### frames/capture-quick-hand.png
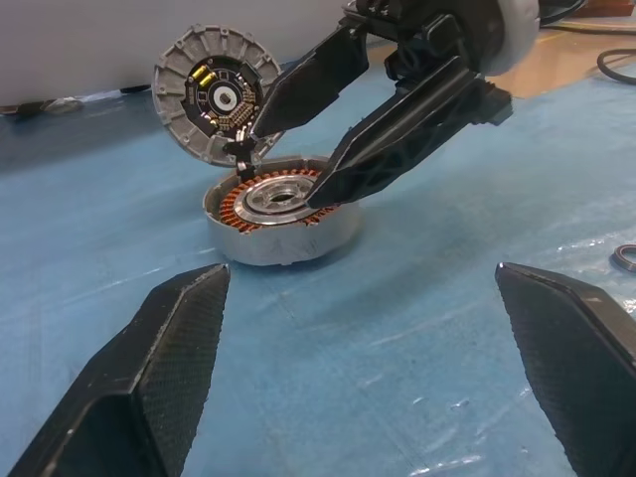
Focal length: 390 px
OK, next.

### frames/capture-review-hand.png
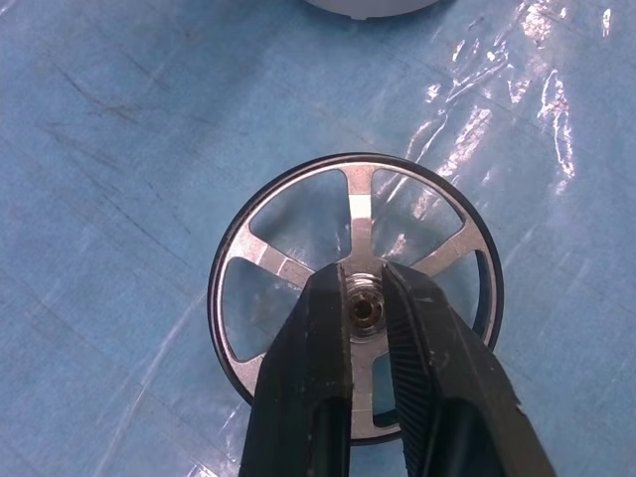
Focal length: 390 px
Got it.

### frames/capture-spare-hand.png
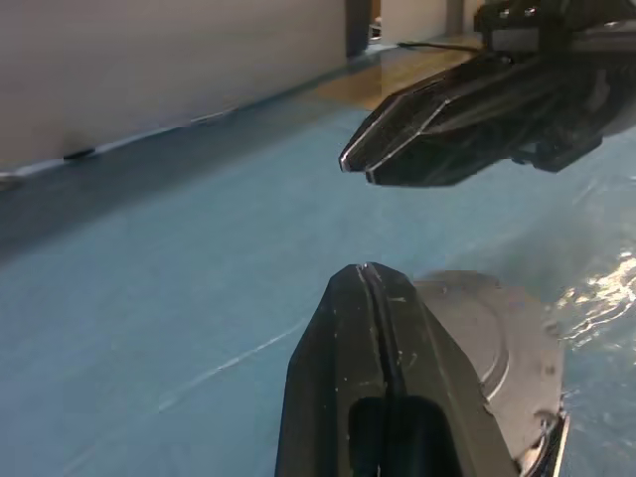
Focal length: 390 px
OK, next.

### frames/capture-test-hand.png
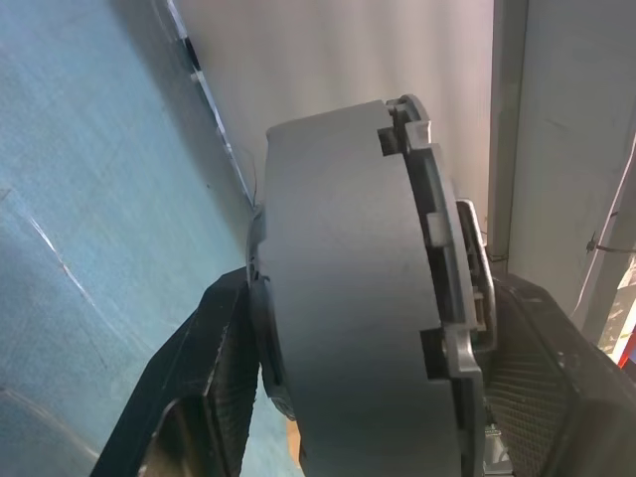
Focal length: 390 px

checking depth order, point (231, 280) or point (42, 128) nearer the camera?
point (231, 280)
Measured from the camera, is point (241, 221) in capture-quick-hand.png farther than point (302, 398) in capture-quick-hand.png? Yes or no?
yes
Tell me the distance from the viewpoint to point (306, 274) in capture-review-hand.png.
approx. 103 millimetres
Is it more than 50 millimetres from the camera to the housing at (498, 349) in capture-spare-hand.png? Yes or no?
yes
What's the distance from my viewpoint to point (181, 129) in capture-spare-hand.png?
approx. 577 millimetres
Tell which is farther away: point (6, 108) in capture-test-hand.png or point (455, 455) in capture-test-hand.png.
point (6, 108) in capture-test-hand.png
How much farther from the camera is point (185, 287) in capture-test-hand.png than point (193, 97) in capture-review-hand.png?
146 millimetres
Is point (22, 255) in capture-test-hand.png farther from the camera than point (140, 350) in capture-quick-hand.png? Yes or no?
yes
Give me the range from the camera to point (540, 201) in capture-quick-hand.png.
approx. 252 millimetres
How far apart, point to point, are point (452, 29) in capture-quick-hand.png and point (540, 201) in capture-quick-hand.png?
approx. 148 millimetres
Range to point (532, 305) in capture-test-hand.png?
approx. 72 millimetres
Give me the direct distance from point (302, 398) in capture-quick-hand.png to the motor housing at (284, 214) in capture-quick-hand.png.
approx. 101 millimetres
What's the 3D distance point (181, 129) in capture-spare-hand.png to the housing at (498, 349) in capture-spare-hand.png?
approx. 565 millimetres
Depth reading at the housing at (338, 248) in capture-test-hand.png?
approx. 71 millimetres
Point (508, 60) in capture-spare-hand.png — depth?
approx. 124 millimetres
